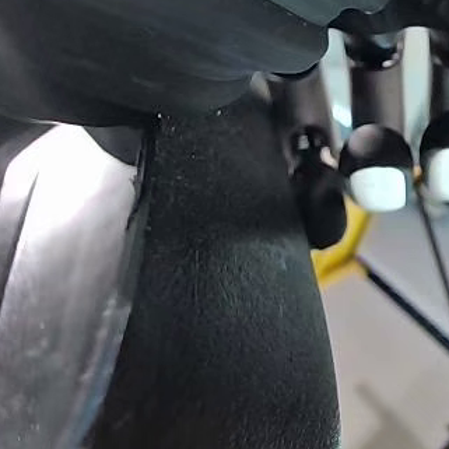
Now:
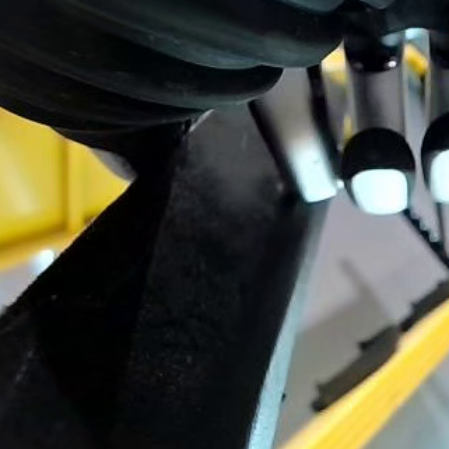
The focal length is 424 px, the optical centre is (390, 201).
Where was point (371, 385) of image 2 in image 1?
out of view
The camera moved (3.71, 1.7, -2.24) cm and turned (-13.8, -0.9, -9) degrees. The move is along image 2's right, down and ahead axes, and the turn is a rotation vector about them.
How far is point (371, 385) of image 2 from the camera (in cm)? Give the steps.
Same point in image 1: out of view, so can't triangulate
Estimated depth ≈ 70.1 cm
